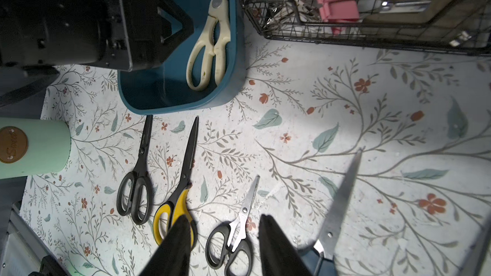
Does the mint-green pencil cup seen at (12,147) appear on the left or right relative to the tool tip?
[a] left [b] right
[a]
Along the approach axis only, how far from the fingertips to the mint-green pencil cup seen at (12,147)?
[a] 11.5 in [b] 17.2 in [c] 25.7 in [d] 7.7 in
[d]
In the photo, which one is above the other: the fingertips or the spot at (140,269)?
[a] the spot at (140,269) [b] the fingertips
[b]
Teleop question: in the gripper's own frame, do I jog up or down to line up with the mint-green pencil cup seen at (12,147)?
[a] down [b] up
[a]
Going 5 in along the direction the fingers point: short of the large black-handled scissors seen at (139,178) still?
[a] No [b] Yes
[b]
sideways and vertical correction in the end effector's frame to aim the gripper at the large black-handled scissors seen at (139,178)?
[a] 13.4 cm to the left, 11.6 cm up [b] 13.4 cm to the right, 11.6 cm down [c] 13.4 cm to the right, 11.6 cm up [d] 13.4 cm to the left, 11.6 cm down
[d]
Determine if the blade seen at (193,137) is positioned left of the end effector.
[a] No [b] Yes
[b]
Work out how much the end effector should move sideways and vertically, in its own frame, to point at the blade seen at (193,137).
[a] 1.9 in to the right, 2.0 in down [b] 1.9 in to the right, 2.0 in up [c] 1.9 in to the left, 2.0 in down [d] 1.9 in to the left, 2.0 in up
[c]
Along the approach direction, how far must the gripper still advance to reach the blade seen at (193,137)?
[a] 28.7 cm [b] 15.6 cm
[b]
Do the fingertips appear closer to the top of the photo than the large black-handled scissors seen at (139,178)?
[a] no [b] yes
[a]
